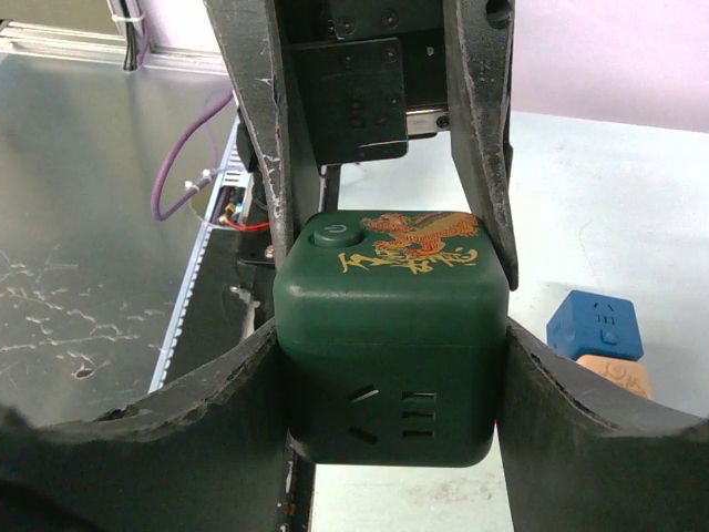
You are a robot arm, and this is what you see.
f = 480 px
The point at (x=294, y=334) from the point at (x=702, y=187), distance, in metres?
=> 0.758 metres
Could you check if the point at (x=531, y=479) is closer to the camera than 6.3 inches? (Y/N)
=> Y
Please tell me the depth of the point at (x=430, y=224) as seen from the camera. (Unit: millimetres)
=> 136 millimetres
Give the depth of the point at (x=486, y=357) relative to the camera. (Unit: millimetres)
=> 111 millimetres
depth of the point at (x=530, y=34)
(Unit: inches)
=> 27.6 inches
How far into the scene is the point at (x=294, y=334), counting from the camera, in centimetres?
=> 11.4 centimetres
